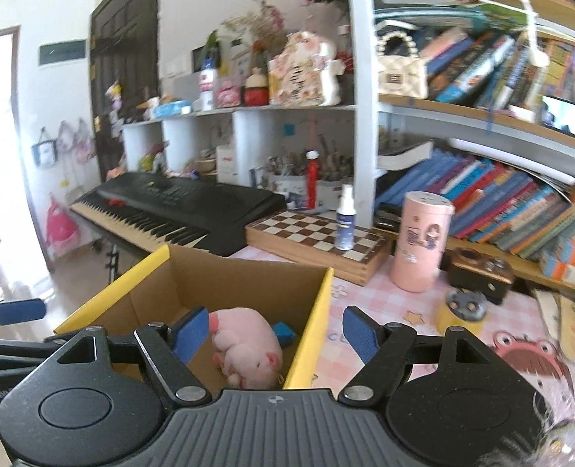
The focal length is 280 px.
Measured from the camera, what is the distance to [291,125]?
952mm

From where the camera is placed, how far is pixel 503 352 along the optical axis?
0.307 metres

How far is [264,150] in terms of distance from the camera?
91.4 centimetres

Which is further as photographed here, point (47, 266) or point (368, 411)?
point (47, 266)

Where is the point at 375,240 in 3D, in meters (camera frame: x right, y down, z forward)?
(0.173, 0.013, 0.546)

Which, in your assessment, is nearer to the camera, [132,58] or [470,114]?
[470,114]

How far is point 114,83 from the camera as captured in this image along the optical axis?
153.9cm

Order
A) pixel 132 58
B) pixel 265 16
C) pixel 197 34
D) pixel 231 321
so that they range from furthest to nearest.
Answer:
pixel 132 58 → pixel 197 34 → pixel 265 16 → pixel 231 321

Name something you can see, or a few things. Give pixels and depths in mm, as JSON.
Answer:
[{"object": "chessboard", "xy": [315, 237], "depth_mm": 558}, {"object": "pink plush pig", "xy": [247, 344], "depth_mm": 270}, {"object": "table", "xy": [365, 291], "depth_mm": 473}, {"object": "pink cylindrical container", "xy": [422, 245], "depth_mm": 426}, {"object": "spray bottle", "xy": [346, 222], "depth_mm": 489}]

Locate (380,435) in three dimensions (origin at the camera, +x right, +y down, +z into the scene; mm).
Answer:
(18, 38, 42)

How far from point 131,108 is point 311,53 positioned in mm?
1491

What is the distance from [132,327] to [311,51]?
0.598m

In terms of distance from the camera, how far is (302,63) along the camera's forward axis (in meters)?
0.537

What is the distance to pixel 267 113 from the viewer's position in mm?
881

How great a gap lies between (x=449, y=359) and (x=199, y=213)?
2.293ft

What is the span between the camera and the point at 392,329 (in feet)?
0.301

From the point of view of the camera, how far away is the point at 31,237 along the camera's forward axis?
5.604 feet

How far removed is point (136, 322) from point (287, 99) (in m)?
0.537
